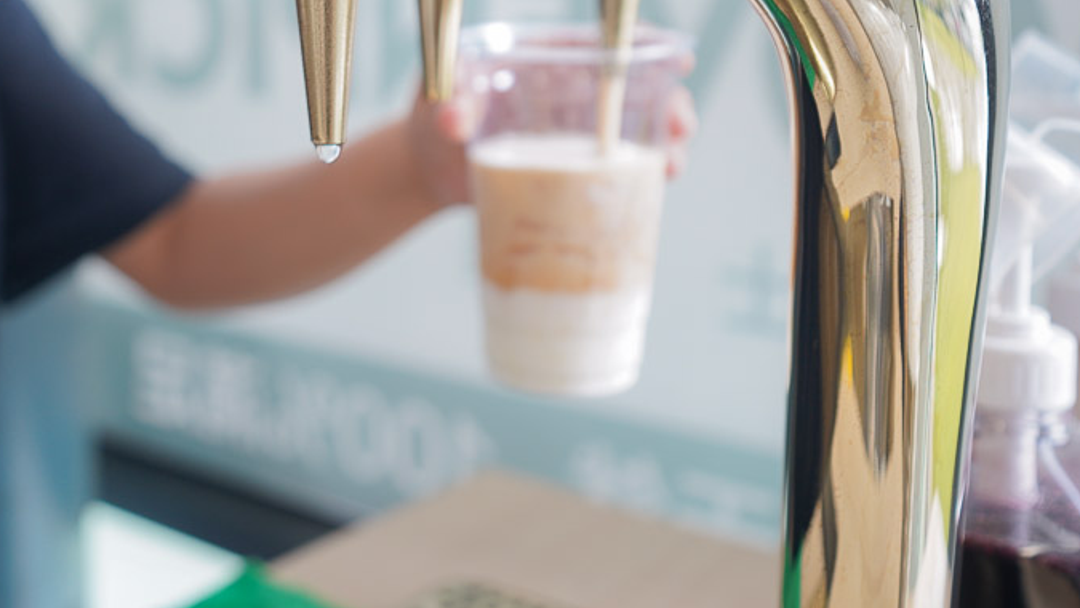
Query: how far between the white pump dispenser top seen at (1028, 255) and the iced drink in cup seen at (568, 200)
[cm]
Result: Looks like 17.2cm.
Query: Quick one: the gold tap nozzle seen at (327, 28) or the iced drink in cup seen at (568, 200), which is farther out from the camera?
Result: That's the iced drink in cup.
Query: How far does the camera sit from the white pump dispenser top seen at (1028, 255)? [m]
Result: It's about 0.577m away.
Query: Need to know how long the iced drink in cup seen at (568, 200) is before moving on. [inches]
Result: Approximately 5.6in.
